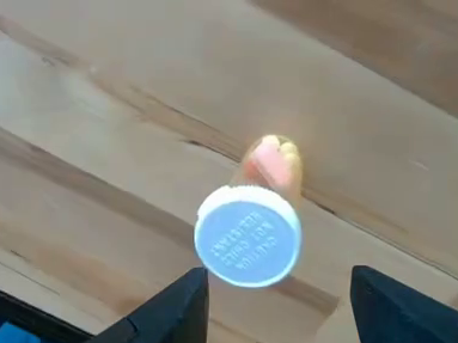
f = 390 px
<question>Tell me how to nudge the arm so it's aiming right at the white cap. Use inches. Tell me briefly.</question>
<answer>The move is 0.5 in to the left and 1.1 in up.</answer>
